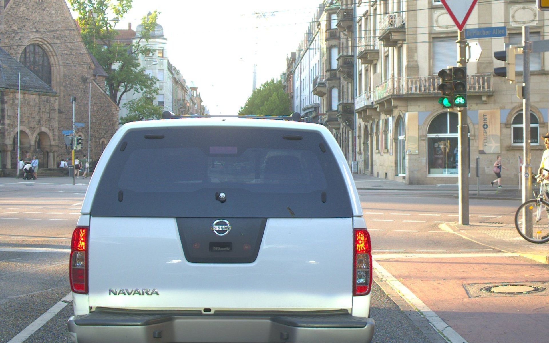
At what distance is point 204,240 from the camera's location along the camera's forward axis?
5.46 metres

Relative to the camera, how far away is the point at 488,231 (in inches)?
722

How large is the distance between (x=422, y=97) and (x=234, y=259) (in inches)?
1831

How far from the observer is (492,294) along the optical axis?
34.2 feet

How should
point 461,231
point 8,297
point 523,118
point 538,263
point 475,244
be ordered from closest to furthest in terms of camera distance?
1. point 8,297
2. point 538,263
3. point 475,244
4. point 461,231
5. point 523,118

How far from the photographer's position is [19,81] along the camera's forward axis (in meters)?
75.9

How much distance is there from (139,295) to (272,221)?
2.80ft

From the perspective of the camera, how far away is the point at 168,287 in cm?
550

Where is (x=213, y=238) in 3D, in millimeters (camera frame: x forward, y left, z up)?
(5499, 330, -391)

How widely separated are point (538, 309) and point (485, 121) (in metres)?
41.5

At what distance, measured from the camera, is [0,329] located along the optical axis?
8420 mm

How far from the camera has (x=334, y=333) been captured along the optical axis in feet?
17.8

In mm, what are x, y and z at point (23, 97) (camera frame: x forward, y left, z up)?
(75582, 19267, 5379)

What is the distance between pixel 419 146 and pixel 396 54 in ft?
31.2

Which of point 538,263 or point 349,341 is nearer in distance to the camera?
point 349,341

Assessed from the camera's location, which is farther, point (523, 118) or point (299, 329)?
point (523, 118)

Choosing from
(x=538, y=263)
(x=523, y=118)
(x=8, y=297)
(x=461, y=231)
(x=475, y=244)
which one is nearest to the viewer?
(x=8, y=297)

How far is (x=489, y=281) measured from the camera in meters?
11.4

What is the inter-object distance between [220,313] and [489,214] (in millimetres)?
18865

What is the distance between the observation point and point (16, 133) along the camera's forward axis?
74.9 m

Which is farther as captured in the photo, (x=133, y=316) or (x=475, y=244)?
(x=475, y=244)

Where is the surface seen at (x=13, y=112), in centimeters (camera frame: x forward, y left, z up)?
(7481, 1975, 419)

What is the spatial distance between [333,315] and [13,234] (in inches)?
548
